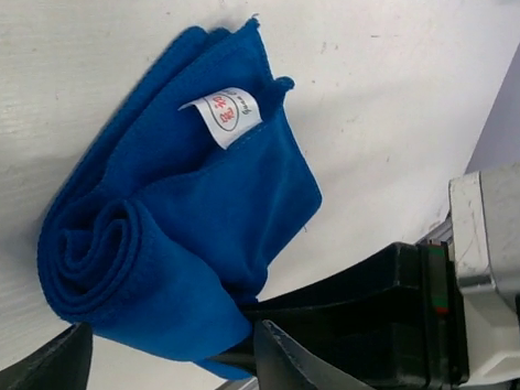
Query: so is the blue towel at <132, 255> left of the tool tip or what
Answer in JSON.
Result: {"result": true}
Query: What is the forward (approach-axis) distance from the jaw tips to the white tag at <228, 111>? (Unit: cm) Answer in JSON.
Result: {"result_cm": 11}
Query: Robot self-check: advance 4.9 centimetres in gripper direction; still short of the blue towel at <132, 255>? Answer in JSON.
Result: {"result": false}
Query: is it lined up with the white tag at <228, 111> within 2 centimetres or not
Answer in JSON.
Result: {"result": false}
